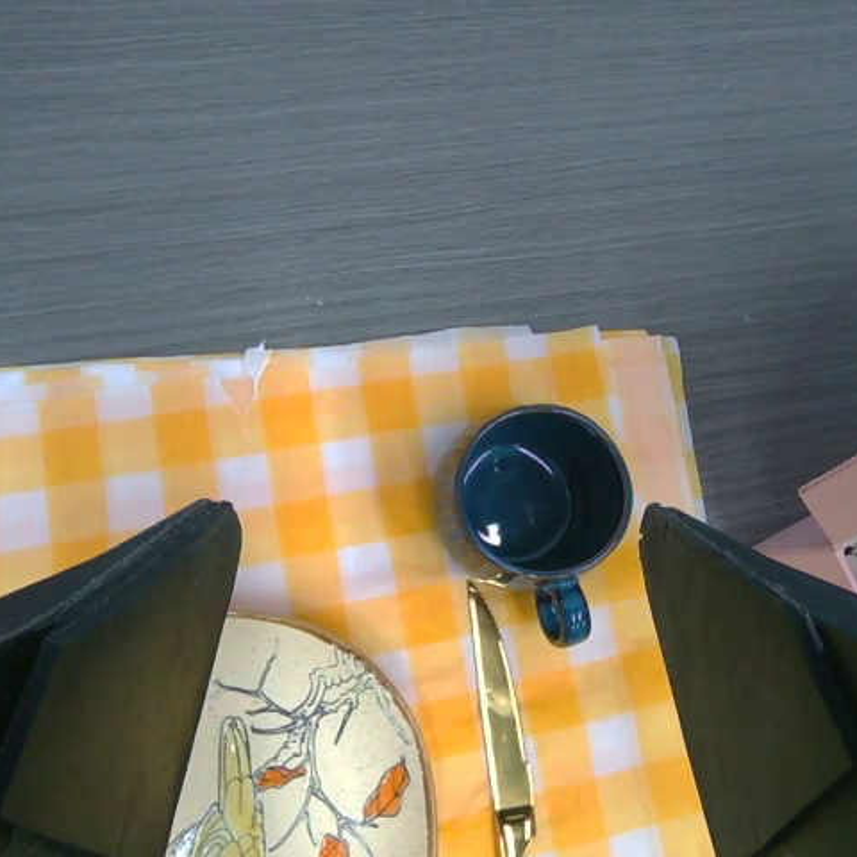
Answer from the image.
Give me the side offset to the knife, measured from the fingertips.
That's 2.9 cm to the right.

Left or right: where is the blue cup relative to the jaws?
Right, I think.

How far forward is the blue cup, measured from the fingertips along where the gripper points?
That'd be 11.0 cm.

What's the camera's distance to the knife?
It's 32.2 cm away.

